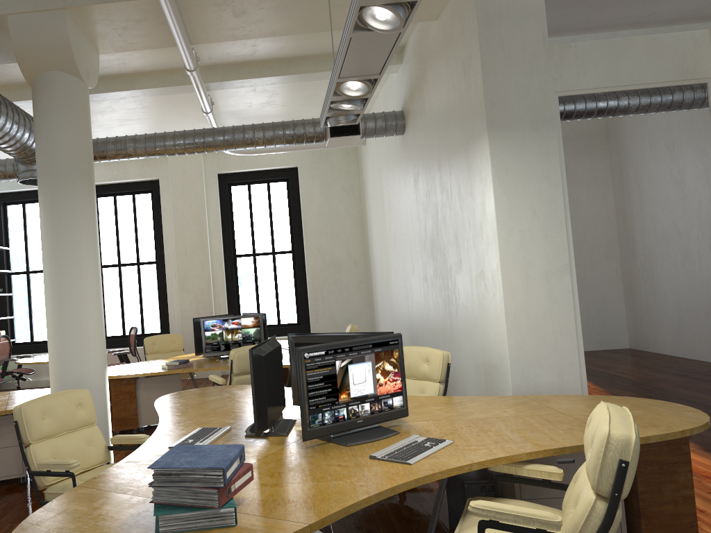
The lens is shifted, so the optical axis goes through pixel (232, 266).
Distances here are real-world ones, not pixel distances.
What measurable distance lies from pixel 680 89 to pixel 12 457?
8704mm

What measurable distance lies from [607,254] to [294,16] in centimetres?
893

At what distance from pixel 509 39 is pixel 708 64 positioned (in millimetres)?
1552

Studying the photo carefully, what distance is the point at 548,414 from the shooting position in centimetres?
371

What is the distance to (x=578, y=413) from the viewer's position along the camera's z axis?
12.0 ft

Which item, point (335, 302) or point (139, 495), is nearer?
point (139, 495)

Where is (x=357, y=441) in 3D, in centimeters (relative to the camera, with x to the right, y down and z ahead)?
(68, 96, 336)

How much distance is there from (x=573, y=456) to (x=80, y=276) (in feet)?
13.0

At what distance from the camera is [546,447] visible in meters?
3.04

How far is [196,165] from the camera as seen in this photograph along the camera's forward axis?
11.9m

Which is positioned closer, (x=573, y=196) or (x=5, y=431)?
(x=5, y=431)

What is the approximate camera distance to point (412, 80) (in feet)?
23.9

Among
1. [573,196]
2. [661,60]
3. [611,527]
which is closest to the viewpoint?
[611,527]

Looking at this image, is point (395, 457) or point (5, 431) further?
point (5, 431)

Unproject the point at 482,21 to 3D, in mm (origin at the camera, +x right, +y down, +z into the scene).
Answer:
(2031, -1997, 5009)

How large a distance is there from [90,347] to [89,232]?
40.9 inches

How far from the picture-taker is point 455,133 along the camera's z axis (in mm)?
5814

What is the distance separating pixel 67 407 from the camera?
419 cm

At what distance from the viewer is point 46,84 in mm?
5527

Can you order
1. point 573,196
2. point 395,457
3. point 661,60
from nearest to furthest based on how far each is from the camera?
point 395,457, point 661,60, point 573,196

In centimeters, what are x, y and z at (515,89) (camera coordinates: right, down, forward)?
(229, -143, 497)

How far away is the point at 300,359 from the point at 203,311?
8506 millimetres

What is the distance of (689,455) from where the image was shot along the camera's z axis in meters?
3.24
